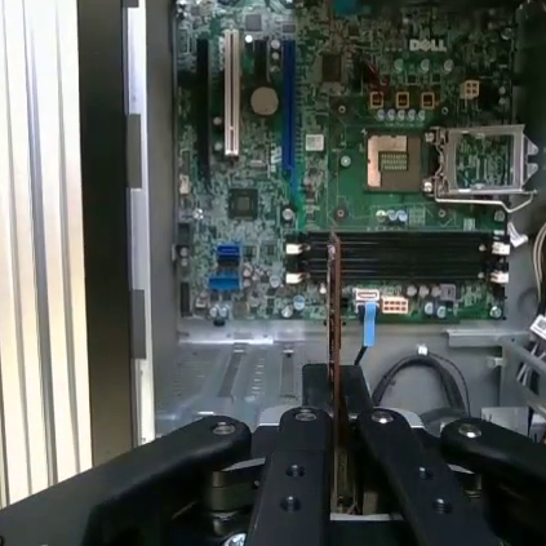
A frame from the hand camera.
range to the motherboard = 368 millimeters.
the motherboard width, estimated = 240 millimeters.
